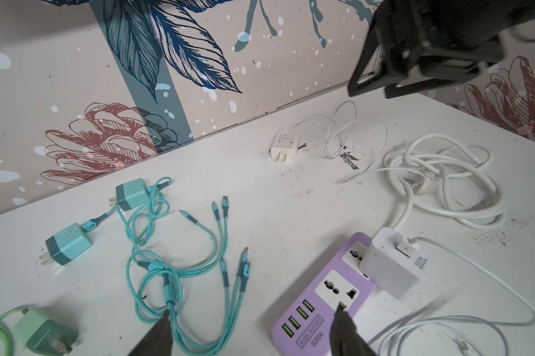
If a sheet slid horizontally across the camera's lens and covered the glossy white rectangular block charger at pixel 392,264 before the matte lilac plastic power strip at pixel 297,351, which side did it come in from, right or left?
Right.

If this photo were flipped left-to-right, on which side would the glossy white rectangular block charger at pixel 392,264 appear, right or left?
Left.

